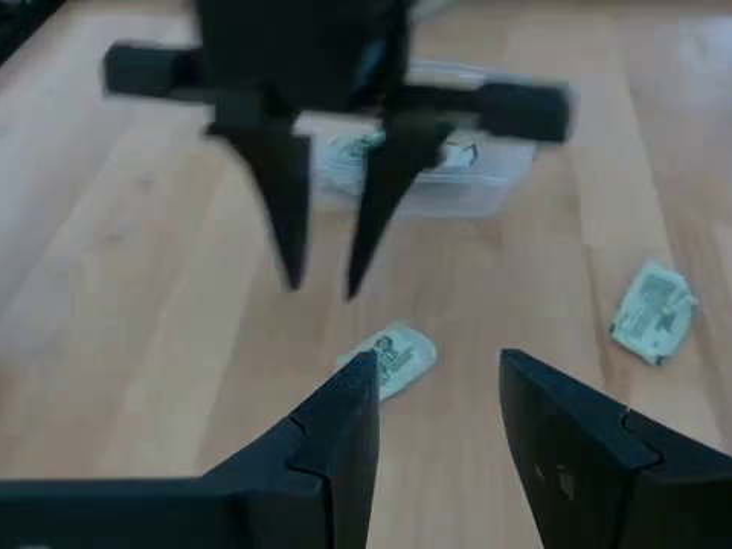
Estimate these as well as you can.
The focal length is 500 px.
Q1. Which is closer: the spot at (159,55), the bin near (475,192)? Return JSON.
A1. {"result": "spot at (159,55)"}

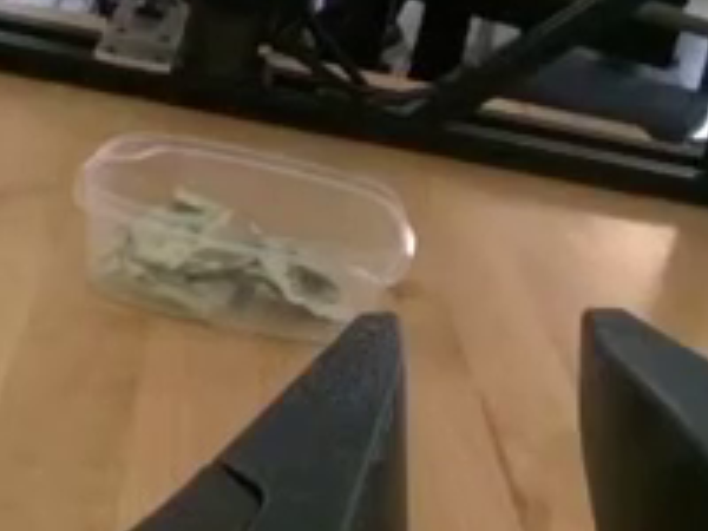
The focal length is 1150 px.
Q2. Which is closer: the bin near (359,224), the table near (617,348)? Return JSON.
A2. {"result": "table"}

